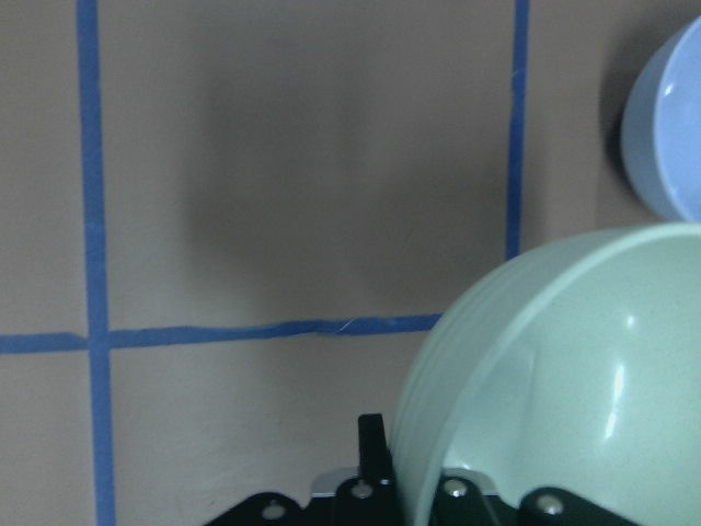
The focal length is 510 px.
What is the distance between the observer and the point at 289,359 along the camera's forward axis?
296 millimetres

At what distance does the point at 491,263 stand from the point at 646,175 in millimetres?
101

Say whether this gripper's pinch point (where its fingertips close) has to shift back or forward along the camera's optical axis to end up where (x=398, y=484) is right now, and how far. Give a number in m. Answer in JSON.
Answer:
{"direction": "back", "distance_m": 0.033}

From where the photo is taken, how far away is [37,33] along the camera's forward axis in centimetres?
25.0

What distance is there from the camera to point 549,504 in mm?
104

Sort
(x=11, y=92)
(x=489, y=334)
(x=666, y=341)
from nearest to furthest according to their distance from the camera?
(x=489, y=334)
(x=666, y=341)
(x=11, y=92)

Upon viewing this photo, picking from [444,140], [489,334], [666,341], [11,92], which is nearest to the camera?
[489,334]

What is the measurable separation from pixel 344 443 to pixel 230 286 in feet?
0.38

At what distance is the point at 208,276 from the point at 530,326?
7.12 inches

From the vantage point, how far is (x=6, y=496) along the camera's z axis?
271 millimetres

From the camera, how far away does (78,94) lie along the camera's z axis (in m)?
0.26

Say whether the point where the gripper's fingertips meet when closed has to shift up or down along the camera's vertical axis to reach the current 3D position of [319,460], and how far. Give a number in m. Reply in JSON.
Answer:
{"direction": "down", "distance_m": 0.061}

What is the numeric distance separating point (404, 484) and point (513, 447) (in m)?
0.07

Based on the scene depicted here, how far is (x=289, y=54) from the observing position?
27.9 cm

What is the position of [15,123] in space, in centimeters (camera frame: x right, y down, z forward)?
(-17.0, -7.0, 25.3)

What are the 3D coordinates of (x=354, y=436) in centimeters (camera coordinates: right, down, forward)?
(-0.1, 10.6, 30.7)

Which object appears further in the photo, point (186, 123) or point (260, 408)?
point (260, 408)

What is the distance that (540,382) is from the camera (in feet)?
0.56

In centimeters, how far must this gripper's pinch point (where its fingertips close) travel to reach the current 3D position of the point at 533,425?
5.2

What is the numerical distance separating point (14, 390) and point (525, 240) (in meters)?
0.30

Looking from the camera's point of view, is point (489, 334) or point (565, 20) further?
point (565, 20)

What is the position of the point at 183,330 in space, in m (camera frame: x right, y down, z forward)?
(-0.095, 0.038, 0.281)

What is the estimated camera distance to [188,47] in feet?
0.88

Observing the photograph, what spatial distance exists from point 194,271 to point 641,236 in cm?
22.2

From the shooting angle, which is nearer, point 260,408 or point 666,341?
point 666,341

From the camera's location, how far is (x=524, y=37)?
12.14 inches

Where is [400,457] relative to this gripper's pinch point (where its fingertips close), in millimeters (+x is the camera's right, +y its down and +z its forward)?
(0, -7, -28)
